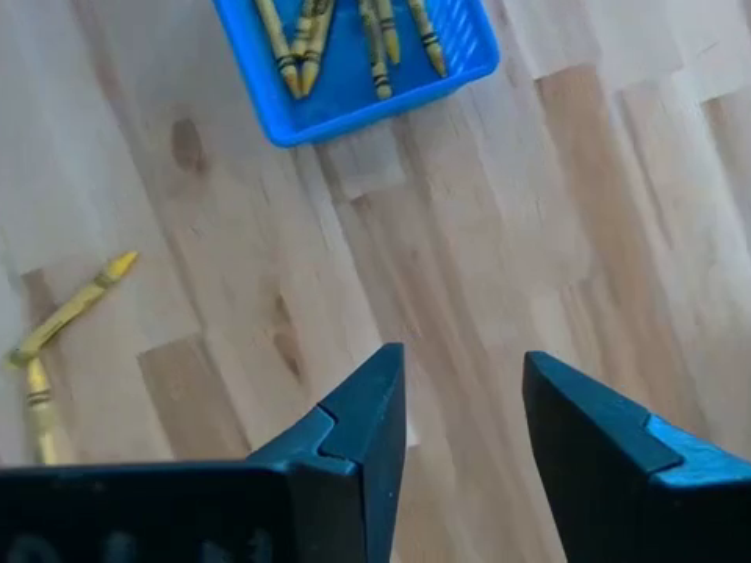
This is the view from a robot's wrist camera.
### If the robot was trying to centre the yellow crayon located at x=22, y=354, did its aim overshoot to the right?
Yes.

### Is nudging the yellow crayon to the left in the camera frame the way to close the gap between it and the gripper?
No.

